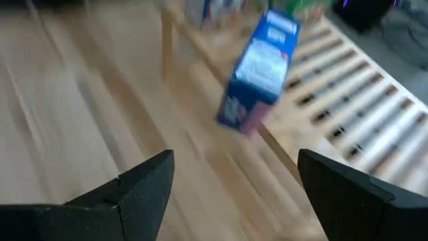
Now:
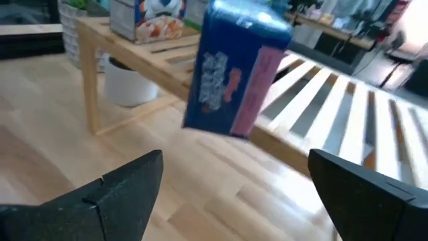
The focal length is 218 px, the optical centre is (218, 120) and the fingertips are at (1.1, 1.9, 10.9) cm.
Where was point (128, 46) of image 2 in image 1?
[195, 35]
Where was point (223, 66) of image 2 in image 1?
[236, 103]
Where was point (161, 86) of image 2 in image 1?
[212, 75]
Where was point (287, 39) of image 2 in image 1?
[273, 100]
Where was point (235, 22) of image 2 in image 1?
[244, 86]
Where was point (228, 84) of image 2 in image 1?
[239, 112]
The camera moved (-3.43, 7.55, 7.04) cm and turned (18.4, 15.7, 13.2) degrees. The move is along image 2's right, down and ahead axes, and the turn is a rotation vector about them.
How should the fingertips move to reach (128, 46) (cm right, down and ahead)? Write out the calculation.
In image 1: (195, 35)
Lens distortion: small
Corrected for the turn = (195, 35) rotated by (-18.4, -15.7, -13.2) degrees = (123, 120)
Parallax in y = 120 − 46 = 74 px
Pixels from centre = 120 − 120 = 0 px
Depth = (focal length × move down − pixels from centre × move ahead) / parallax = (218 × 7.55 − 0 × 7.04) / 74 = (1645.9 − 0) / 74 = 1645.9 / 74 = 22.2 cm
Right of the camera = (x − centre x) × depth / focal length = (128 − 218) × 22.2 / 218 = -9.2 cm
Down from the camera = (y − centre y) × depth / focal length = (46 − 120) × 22.2 / 218 = -7.5 cm
From the fingertips = (right, down, depth) − fingertips = (-9.2, -7.5, 22.2) − (1.1, 1.9, 10.9) = (-10.3, -9.4, 11.3) cm
If I closed now, would that point be between the fingertips? no
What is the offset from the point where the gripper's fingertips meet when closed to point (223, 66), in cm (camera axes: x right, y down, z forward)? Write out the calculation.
In image 1: (236, 103)
Lens distortion: small
Corrected for the turn = (236, 103) rotated by (-18.4, -15.7, -13.2) degrees = (179, 178)
Parallax in y = 178 − 66 = 112 px
Pixels from centre = 178 − 120 = 58 px
Depth = (focal length × move down − pixels from centre × move ahead) / parallax = (218 × 7.55 − 58 × 7.04) / 112 = (1645.9 − 408.32) / 112 = 1237.58 / 112 = 11.0 cm
Right of the camera = (x − centre x) × depth / focal length = (223 − 218) × 11.0 / 218 = 0.3 cm
Down from the camera = (y − centre y) × depth / focal length = (66 − 120) × 11.0 / 218 = -2.7 cm
From the fingertips = (right, down, depth) − fingertips = (0.3, -2.7, 11.0) − (1.1, 1.9, 10.9) = (-0.8, -4.6, 0.1) cm
If I closed now, would that point be between the fingertips? no
